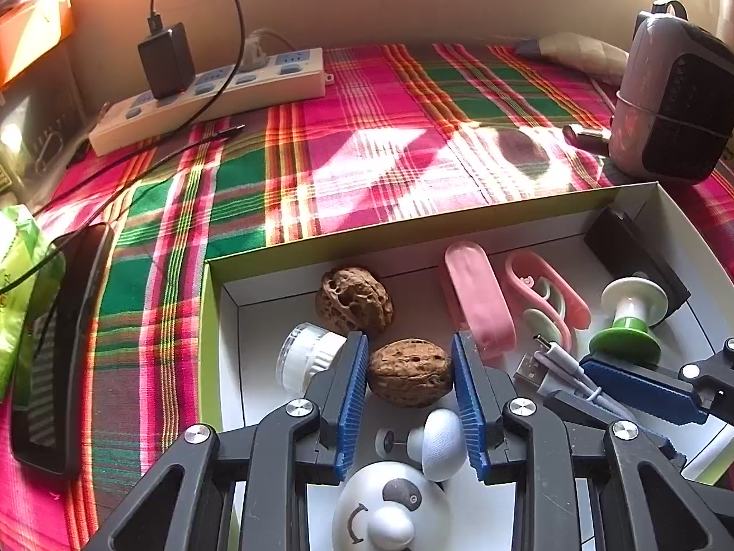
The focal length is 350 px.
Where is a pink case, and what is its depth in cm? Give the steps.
Position in the image: (476, 301)
Endpoints: (453, 244), (497, 358)
Apparent span = √((497 − 453)² + (358 − 244)²) = 122 px
Actual span ≈ 4.8 cm
Depth = focal length × actual span ÷ apparent span = 350 × 4.8 ÷ 122 = 13.8 cm
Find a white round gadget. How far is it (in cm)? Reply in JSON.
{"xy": [308, 352], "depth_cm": 10.7}
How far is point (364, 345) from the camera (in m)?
0.110
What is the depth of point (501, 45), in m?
0.392
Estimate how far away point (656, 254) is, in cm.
14.1
